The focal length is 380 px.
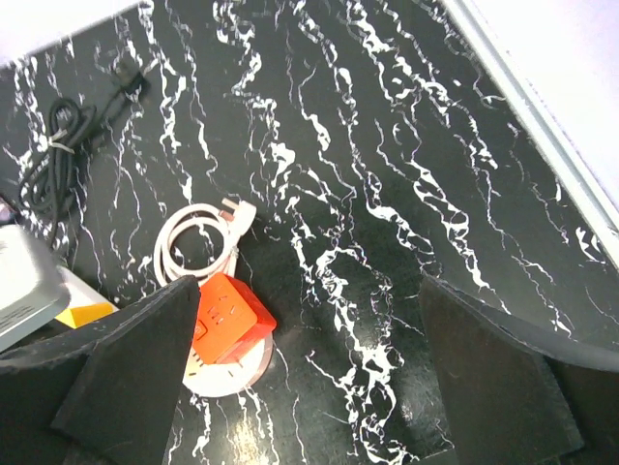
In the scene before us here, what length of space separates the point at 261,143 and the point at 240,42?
168mm

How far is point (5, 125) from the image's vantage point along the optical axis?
56.1 centimetres

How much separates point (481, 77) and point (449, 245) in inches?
8.21

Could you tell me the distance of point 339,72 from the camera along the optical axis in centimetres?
47.6

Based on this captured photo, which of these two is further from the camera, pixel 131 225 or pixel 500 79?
pixel 131 225

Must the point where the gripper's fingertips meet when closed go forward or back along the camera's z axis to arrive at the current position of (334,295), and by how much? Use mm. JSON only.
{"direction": "forward", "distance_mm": 249}

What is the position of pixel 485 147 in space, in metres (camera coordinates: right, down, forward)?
(0.188, -0.097, 0.413)

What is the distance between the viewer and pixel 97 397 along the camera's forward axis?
79 mm

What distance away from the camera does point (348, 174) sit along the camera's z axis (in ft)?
1.423

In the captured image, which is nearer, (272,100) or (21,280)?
(21,280)

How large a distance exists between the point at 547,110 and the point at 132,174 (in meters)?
0.503

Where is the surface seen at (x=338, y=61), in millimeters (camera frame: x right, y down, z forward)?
(33, -223, 482)

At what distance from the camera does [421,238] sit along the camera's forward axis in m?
0.398

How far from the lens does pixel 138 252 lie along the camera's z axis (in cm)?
45.6

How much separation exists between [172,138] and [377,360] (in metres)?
0.374

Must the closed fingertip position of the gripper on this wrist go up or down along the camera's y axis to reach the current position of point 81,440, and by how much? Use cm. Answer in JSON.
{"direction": "down", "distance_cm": 2.1}

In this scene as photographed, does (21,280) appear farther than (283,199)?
No

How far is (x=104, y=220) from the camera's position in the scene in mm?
479

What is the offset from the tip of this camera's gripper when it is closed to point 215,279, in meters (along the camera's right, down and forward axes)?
(-0.084, 0.018, 0.184)

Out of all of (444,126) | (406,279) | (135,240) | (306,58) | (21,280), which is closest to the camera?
(21,280)

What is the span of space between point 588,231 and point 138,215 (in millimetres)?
500

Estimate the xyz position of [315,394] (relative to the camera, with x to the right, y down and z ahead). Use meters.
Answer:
(0.002, 0.156, 0.373)

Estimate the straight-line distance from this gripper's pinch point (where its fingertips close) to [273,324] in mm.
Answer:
223

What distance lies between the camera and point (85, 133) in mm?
507

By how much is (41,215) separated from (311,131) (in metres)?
0.374

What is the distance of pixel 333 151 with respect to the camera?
44.6 cm

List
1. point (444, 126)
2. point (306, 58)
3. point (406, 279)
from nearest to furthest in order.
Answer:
point (406, 279) < point (444, 126) < point (306, 58)
